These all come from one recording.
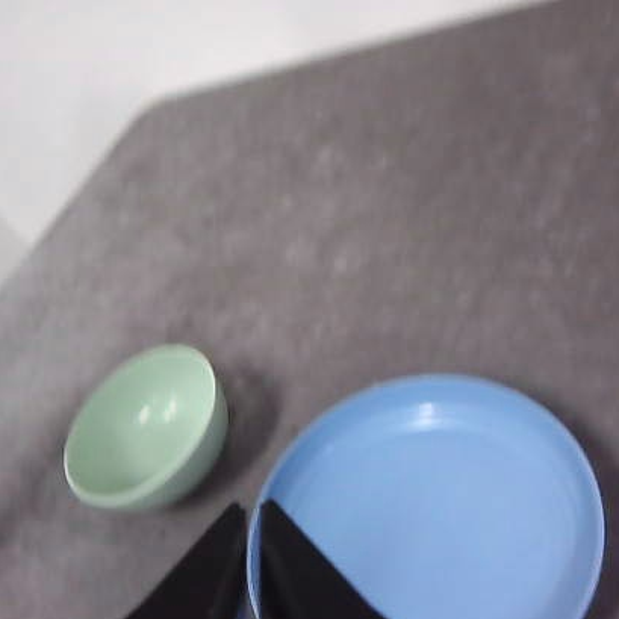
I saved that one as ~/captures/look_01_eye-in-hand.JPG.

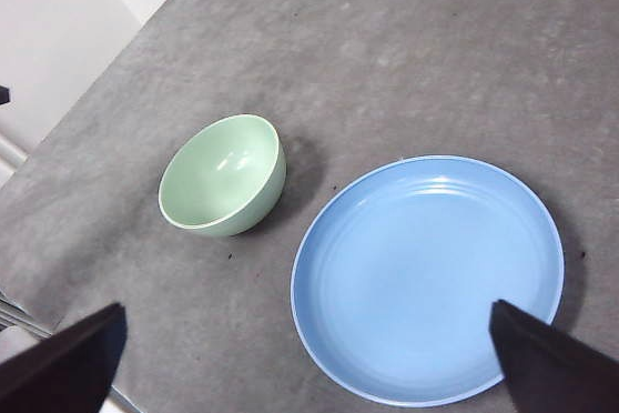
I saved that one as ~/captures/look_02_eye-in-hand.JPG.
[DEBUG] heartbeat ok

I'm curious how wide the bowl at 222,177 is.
13.2 cm
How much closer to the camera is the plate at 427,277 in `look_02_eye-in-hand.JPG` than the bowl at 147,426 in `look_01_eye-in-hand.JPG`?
18.4 cm
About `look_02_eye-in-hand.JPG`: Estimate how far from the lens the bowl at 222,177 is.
55.1 cm
